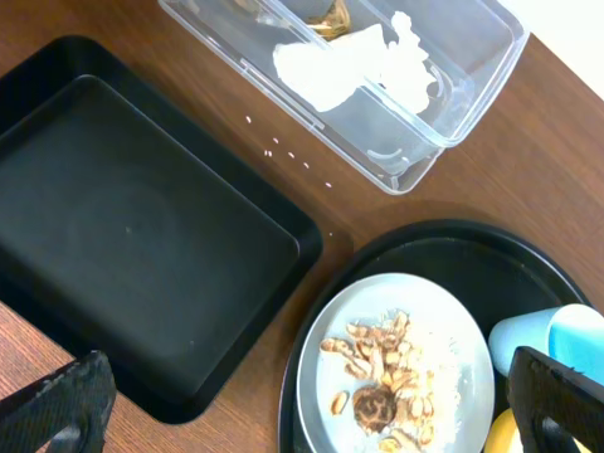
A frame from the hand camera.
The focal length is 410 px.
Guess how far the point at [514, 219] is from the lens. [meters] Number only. 0.447
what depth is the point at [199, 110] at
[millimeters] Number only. 382
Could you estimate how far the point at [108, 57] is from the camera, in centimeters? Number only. 34.0
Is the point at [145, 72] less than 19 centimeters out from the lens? no
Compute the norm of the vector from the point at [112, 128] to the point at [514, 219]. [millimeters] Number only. 417
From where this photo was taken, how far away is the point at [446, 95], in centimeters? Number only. 45.1
